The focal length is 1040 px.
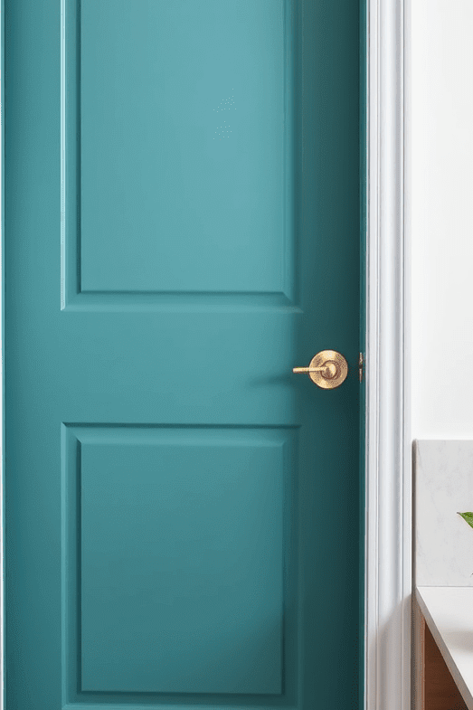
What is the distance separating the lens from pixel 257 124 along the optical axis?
1.85 metres

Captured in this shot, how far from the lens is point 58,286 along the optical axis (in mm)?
1872

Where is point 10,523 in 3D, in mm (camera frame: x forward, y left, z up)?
(1922, 417, -309)

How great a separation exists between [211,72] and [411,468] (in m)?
0.79

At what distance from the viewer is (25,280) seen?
73.9 inches

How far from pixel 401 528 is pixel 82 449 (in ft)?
1.92

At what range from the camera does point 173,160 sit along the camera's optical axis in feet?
6.06

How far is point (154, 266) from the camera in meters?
1.87

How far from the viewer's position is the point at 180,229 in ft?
6.11

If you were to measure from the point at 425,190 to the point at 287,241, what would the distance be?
260 mm

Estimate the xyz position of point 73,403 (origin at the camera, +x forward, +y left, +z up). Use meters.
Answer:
(1.89, 0.30, -0.09)

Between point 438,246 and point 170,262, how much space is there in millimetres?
475

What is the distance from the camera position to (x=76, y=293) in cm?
189

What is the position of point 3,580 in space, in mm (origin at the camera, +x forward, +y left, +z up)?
(1867, 417, -400)

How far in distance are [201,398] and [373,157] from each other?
53 centimetres

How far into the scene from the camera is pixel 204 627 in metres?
1.94

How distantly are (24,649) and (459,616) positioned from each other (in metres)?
0.79

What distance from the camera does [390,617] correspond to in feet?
6.14
